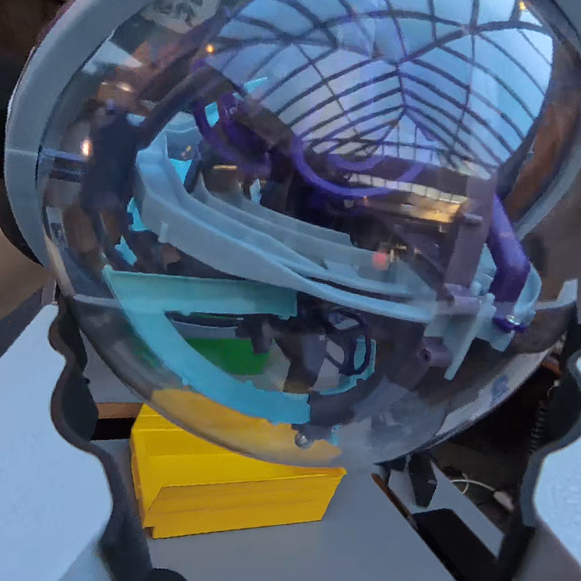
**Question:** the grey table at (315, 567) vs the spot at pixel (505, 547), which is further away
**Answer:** grey table at (315, 567)

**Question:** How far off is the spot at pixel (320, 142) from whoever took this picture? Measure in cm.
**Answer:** 10.0

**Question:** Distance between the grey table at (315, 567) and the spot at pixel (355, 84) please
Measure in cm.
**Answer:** 75.4

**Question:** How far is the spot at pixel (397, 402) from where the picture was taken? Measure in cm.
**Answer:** 12.0

